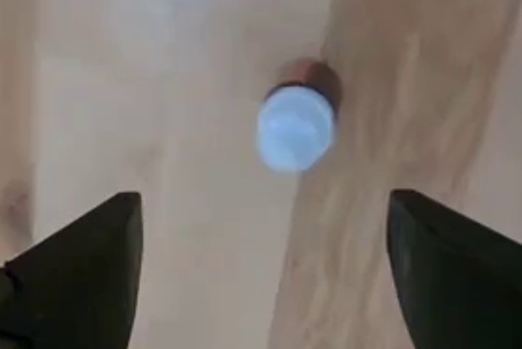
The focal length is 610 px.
Query: Can you estimate how wide the white cap seen at x=294, y=129 actually is (millimetres)?
Result: Roughly 18 millimetres.
Query: So how far away from us is the white cap seen at x=294, y=129 in this picture (millimetres)?
Result: Roughly 135 millimetres.
